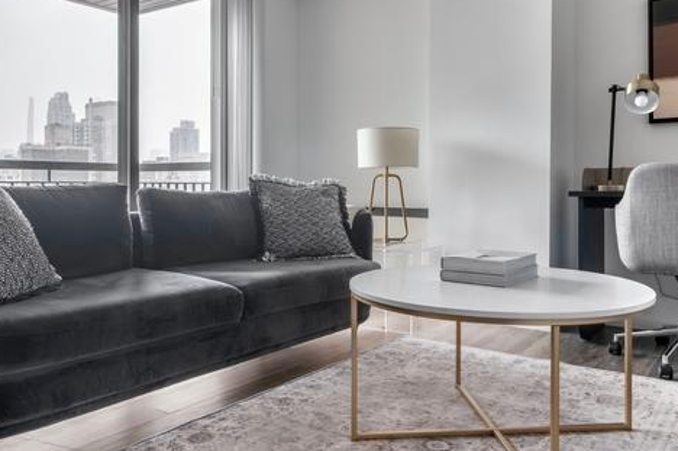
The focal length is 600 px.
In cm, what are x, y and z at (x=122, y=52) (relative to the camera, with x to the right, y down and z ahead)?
(-139, -111, 388)

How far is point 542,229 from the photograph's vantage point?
337 cm

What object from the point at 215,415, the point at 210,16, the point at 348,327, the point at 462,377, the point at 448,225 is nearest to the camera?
the point at 215,415

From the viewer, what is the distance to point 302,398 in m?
2.20

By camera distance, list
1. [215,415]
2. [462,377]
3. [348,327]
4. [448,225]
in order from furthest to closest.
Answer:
[448,225] → [348,327] → [462,377] → [215,415]

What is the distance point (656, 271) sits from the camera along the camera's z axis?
2.65 meters

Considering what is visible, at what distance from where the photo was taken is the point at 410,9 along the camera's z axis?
4.32 meters

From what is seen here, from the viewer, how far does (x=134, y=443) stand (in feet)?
6.16

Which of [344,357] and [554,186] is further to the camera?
[554,186]

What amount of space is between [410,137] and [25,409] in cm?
264

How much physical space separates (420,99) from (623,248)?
2006mm

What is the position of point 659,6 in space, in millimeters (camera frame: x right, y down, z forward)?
(1818, -1238, 3285)

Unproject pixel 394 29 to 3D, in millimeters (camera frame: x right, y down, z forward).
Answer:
(417, -1456, 4405)

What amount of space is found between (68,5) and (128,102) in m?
0.67

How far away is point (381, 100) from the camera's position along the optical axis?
14.8 ft

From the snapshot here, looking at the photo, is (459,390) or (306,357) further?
(306,357)

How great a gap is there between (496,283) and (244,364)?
1339 millimetres

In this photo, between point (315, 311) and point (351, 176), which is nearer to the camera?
point (315, 311)

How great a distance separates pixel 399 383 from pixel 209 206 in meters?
1.25

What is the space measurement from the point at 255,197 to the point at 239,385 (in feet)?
3.41

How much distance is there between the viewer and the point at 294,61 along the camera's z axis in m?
4.99

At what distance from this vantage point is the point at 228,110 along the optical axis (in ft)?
14.9

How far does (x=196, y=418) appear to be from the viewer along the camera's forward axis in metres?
2.06
